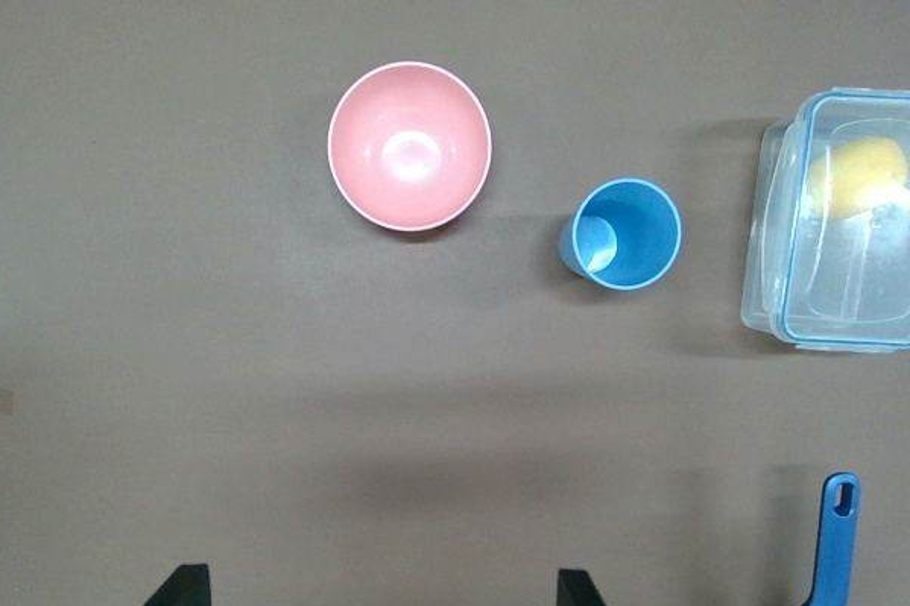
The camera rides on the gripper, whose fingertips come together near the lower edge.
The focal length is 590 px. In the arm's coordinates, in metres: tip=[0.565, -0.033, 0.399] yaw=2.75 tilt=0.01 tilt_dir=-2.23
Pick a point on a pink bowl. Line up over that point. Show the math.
Pink bowl: pixel (409, 128)
Where the gripper would land: (410, 386)
Offset right in the picture ≈ 0.004 m
Offset up in the picture ≈ 0.232 m
Picture right, in the arm's axes = (cos(yaw), sin(yaw)) = (cos(2.75), sin(2.75)) = (-0.924, 0.382)
Picture up, in the arm's axes = (-sin(yaw), cos(yaw)) = (-0.382, -0.924)
Move = offset right * picture right + offset up * picture up = 0.004 * (-0.924, 0.382) + 0.232 * (-0.382, -0.924) = (-0.092, -0.213) m
Target = tip + move = (0.565, -0.033) + (-0.092, -0.213) = (0.473, -0.246) m
Distance to move = sqrt((-0.092)^2 + (-0.213)^2) = 0.232 m
Lined up to begin with (within 0.02 m)? 0.232 >= 0.02, so no
